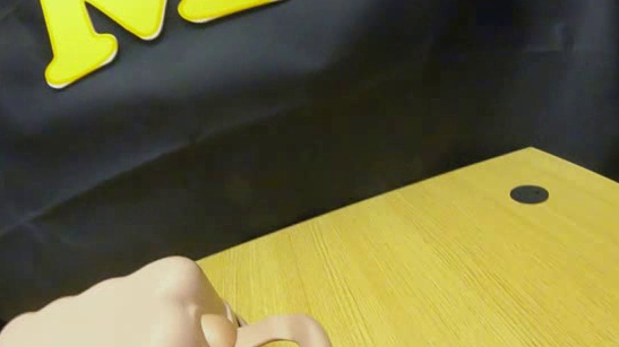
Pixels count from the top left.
Euclidean distance the wooden table at x=569, y=320 to the spot at x=158, y=248 (metres) = 0.501
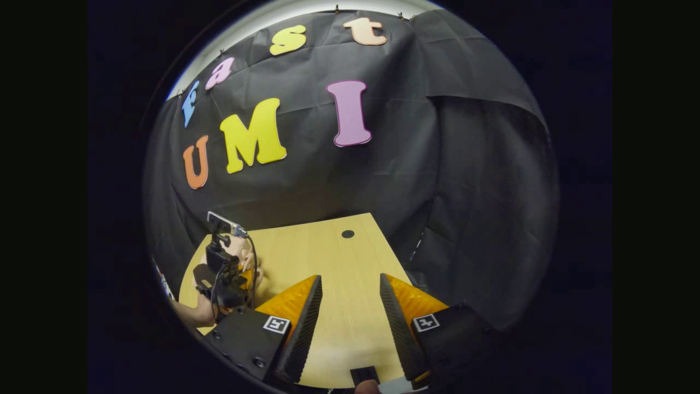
Euclidean distance the spot at x=428, y=330 to the bare table at x=328, y=246 (metres) = 0.680
